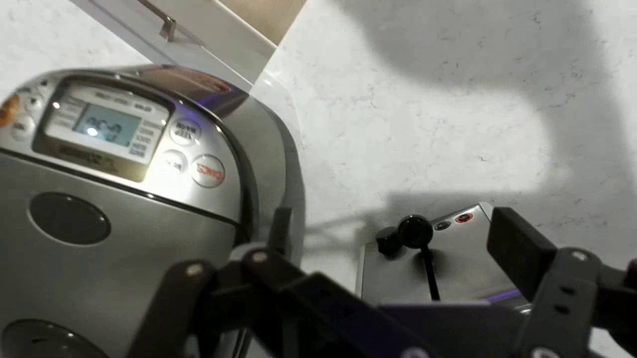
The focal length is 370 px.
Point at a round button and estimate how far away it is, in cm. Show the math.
Pixel: (206, 169)
Edges: (190, 171), (224, 171)
Apparent span = 224 - 190 = 34 px
Actual span ≈ 2.3 cm
Distance = focal length * actual span / apparent span = 370 * 2.3 / 34 = 25.0 cm
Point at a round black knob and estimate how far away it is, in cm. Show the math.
Pixel: (414, 231)
Edges: (397, 227), (432, 236)
Apparent span = sqrt((432 - 397)^2 + (236 - 227)^2) = 36 px
Actual span ≈ 3.3 cm
Distance = focal length * actual span / apparent span = 370 * 3.3 / 36 = 33.9 cm
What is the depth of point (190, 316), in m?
0.09
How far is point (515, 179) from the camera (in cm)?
38.8
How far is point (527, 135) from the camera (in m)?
0.37
